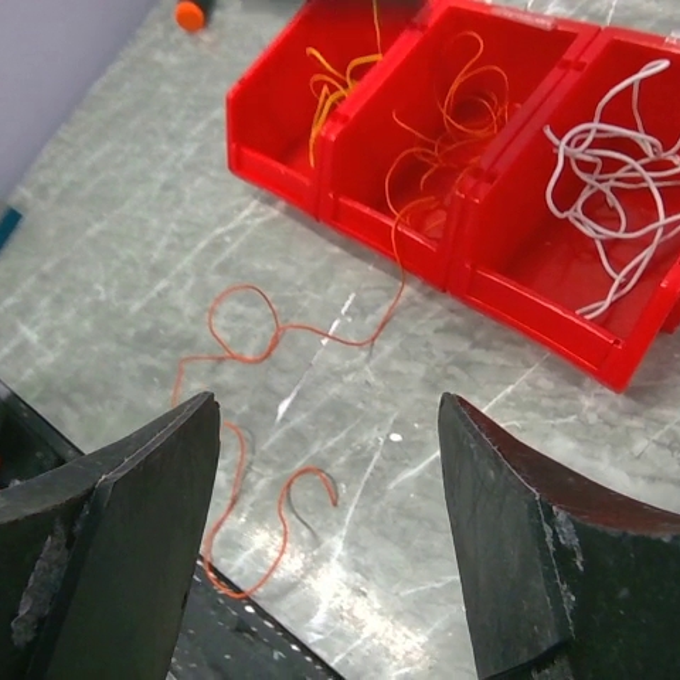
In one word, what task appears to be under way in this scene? Sorting
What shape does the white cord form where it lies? A loose, looping tangle
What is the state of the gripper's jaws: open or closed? Open, with nothing between the tips
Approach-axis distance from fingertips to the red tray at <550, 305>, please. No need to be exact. 13 cm.
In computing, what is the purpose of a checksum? Detecting errors in data
